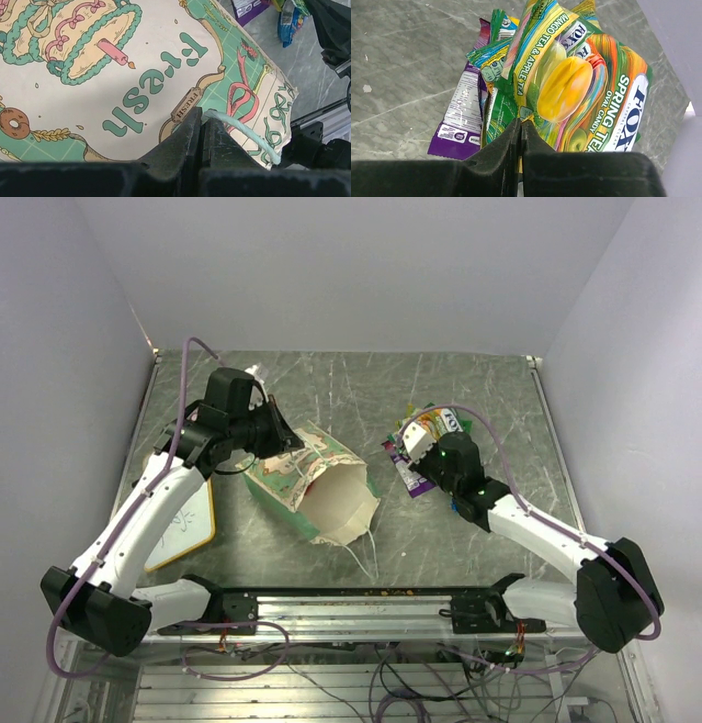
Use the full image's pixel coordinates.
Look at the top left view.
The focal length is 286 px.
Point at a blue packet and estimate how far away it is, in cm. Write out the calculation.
Position in the image: (286, 28)
Opposite edges: (278, 19), (298, 28)
Apparent span = sqrt((298 - 278)^2 + (28 - 19)^2) = 22 px
Actual span ≈ 4.0 cm
Distance from the camera = focal length * actual span / apparent span = 286 * 4.0 / 22 = 52.0 cm
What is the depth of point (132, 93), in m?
0.176
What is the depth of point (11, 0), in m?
0.170
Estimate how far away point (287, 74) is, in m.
0.591
